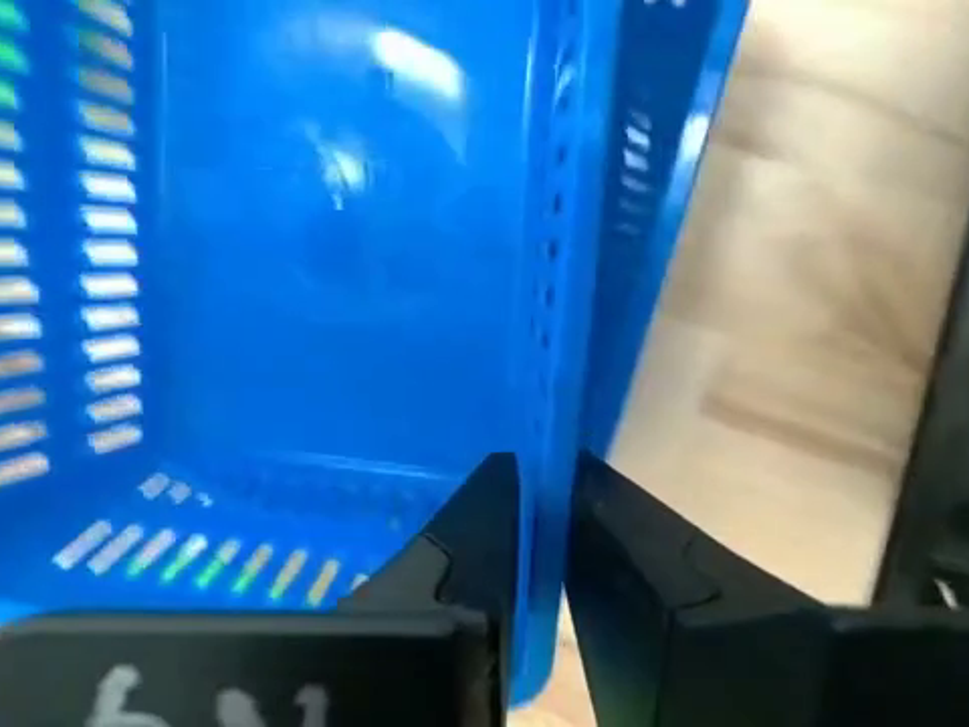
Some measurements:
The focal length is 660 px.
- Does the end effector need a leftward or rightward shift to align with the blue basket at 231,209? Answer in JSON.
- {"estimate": "left"}
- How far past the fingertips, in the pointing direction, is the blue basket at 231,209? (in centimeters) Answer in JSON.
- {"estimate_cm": 7.8}
